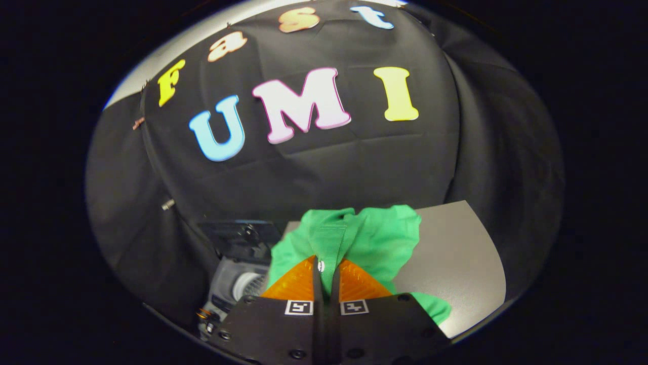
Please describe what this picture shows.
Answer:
A wide-angle view shows a gripper with orange fingers at a crumpled green cloth-like item, with a pale grey surface to the right and a black backdrop bearing colourful letters that read "Fast UMI".
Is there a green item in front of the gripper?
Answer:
Yes, a green, crumpled, cloth-like item lies there.
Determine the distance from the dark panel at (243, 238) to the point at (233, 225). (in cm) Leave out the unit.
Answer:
5.5
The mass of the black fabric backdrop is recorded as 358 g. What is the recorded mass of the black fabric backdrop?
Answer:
The recorded mass of the black fabric backdrop is 358 g.
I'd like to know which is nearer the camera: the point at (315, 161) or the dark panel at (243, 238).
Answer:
dark panel at (243, 238)
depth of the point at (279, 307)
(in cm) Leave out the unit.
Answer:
6.1
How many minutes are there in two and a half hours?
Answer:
150 minutes
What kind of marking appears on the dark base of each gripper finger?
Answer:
Each has a square black-and-white marker resembling a fiducial tag.
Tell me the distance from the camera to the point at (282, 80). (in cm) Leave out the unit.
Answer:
52.0
